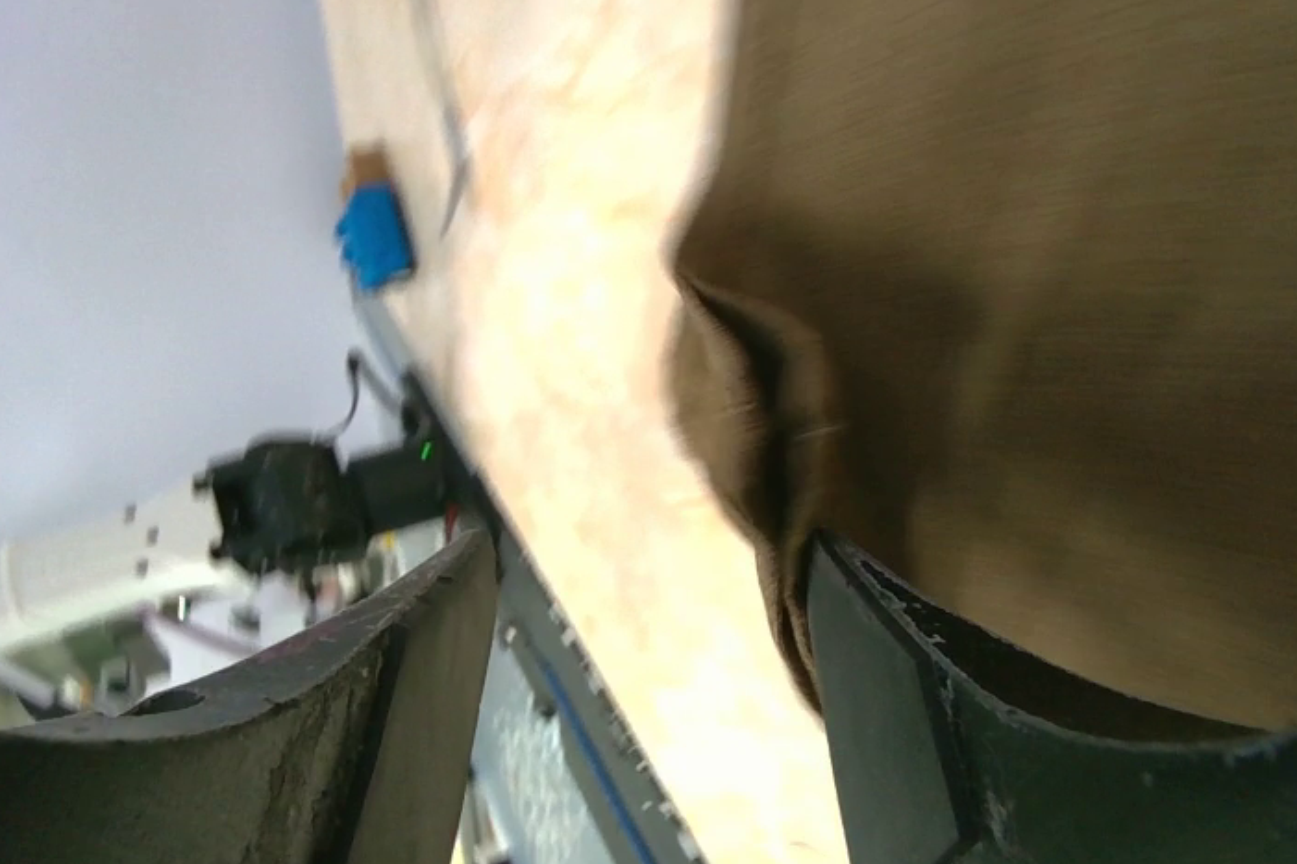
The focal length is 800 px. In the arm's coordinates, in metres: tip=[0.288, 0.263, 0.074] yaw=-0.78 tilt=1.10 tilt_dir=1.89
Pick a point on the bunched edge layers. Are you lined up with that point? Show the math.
Bunched edge layers: at (748, 402)
Going straight down, the gripper lands at: (778, 505)
Offset right in the picture ≈ -0.016 m
Offset up in the picture ≈ 0.016 m
Picture right, in the arm's axes = (cos(yaw), sin(yaw)) = (cos(-0.78), sin(-0.78)) = (0.711, -0.703)
Picture up, in the arm's axes = (-sin(yaw), cos(yaw)) = (0.703, 0.711)
Move = offset right × picture right + offset up × picture up = -0.016 × (0.711, -0.703) + 0.016 × (0.703, 0.711) = (0.000, 0.023) m
New position = tip + move = (0.288, 0.263) + (0.000, 0.023) = (0.288, 0.286) m
Length of the move = √(0.000² + 0.023²) = 0.023 m
Lined up (within 0.02 m)? 0.023 ≥ 0.02, so no
